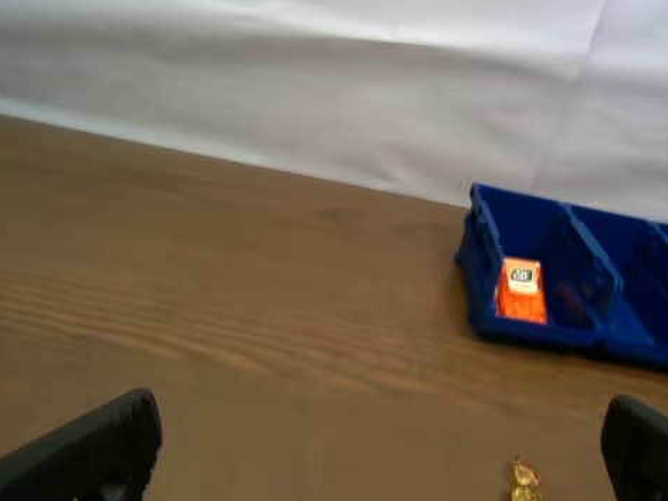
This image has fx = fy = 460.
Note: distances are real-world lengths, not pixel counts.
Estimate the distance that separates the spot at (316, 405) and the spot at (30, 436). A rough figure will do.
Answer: Best guess: 6 inches.
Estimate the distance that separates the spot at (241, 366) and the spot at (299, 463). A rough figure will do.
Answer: Best guess: 3 inches.
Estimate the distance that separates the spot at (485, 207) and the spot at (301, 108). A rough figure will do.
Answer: Best guess: 11 inches.
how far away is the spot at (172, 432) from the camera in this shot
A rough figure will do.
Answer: It's 11 inches away.
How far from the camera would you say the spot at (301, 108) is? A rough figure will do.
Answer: It's roughly 22 inches from the lens.
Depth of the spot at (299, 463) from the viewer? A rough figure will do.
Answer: Its depth is about 11 inches.
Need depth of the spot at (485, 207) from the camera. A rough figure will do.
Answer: It's roughly 16 inches from the lens.
